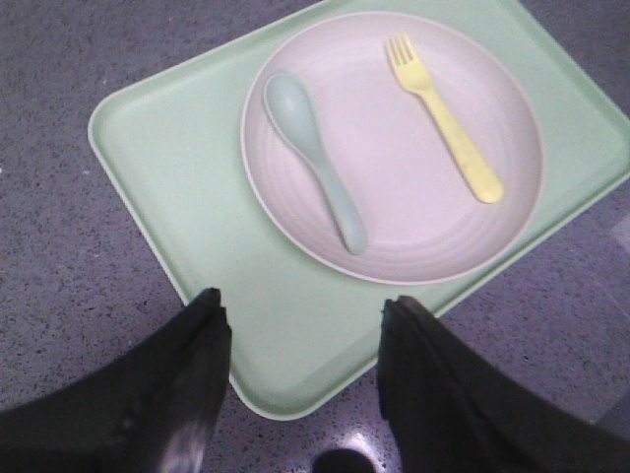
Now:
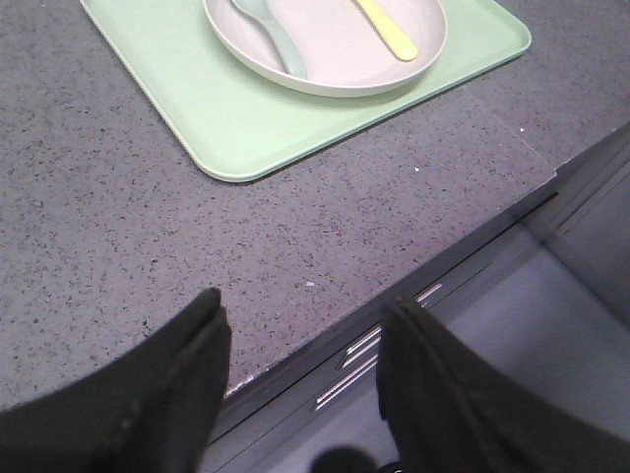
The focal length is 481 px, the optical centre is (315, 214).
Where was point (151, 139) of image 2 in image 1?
hidden
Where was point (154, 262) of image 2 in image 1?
out of view
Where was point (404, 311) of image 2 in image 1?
on the gripper
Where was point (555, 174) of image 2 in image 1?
out of view
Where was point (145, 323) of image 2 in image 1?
out of view
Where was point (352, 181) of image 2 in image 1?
hidden
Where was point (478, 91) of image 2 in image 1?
[572, 234]
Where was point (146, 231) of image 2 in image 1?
out of view
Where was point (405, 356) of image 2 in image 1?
on the gripper
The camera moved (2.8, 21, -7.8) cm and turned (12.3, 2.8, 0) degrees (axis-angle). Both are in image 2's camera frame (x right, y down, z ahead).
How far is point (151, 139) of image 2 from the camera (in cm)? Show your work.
Same point in image 1: hidden, so can't triangulate
Estimated depth ~ 36.3 cm
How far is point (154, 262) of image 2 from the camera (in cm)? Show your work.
Same point in image 1: out of view, so can't triangulate
Estimated depth ~ 31.0 cm
